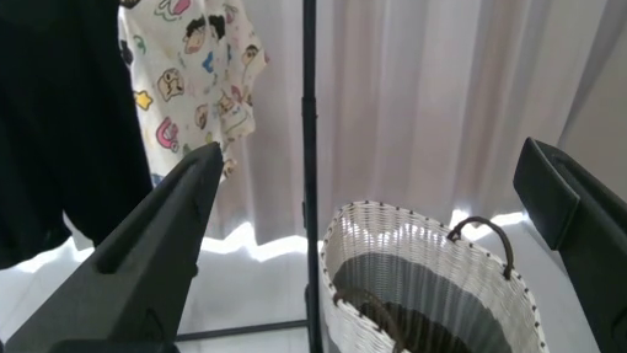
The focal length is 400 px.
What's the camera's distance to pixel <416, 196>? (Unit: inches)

59.7 inches.

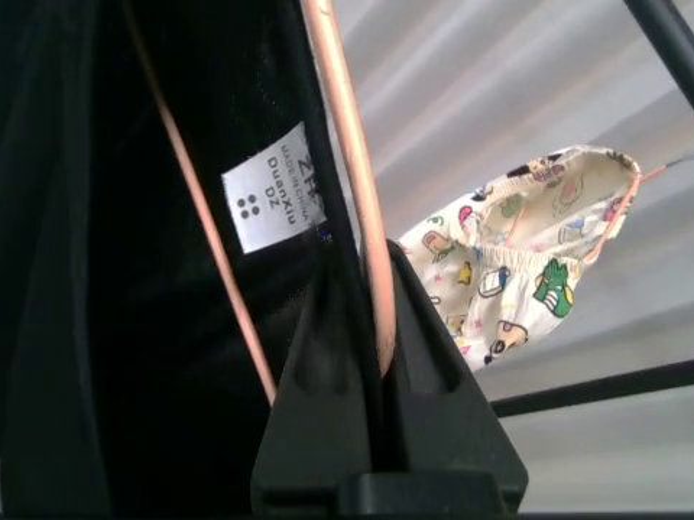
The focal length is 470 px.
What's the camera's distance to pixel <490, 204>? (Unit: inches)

20.8 inches.

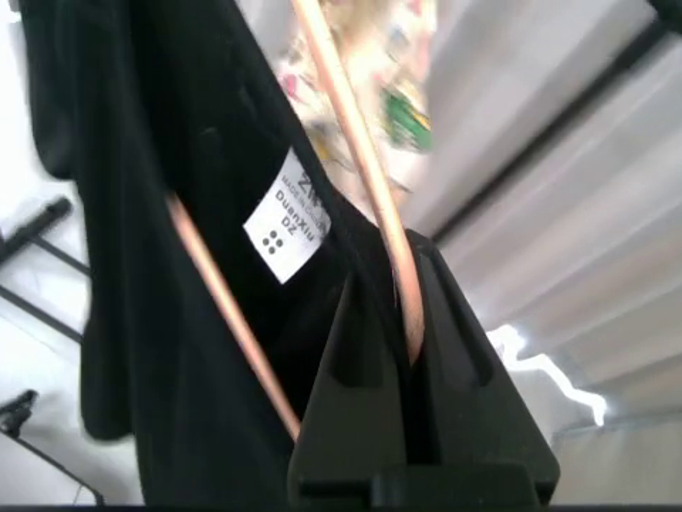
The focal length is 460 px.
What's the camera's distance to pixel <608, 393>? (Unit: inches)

55.6 inches.

